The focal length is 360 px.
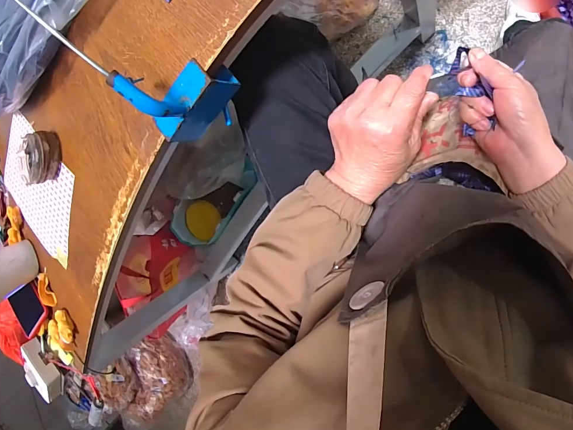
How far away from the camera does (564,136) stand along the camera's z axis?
32.7 cm

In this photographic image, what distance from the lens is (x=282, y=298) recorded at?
1.103ft

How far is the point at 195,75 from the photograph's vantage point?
282mm

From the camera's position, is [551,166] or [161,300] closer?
[551,166]

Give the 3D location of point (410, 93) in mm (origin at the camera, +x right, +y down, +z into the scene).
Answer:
(99, -104, 277)

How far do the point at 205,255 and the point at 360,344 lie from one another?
93.2cm

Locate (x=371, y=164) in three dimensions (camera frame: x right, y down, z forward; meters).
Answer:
(0.075, -0.045, 0.309)

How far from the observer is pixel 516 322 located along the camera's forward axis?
170 mm

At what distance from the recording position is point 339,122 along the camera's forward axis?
0.995ft

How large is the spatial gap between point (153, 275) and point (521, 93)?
93.2 cm

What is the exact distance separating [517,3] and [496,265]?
0.75m

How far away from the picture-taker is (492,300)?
7.18 inches

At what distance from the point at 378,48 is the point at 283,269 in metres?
0.58

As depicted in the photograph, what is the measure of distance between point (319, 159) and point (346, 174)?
73 millimetres

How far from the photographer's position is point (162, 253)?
96.8 centimetres

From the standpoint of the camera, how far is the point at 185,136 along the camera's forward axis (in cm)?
32.0

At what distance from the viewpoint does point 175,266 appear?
1.10 m

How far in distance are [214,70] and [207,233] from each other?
67.3 centimetres

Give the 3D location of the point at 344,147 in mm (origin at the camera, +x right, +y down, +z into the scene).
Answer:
(51, -61, 318)
